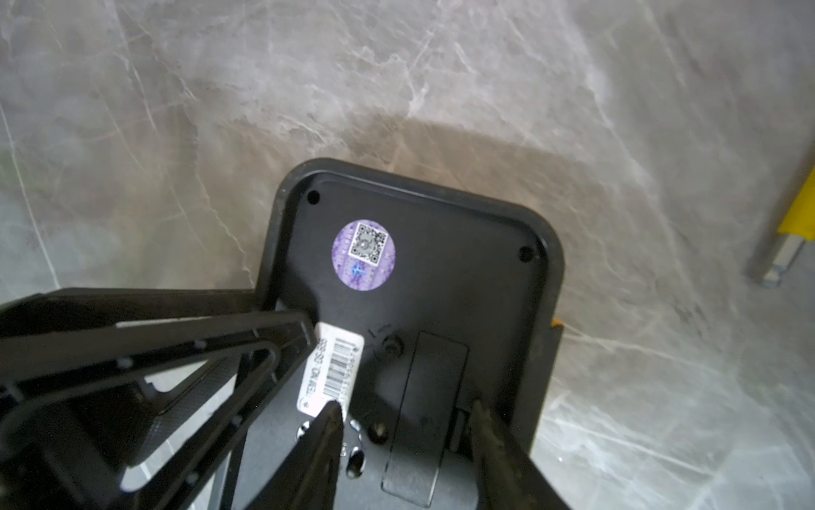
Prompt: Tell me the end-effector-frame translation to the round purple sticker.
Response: 0.6 inches left, 1.7 inches up and 1.1 inches forward in the gripper frame.

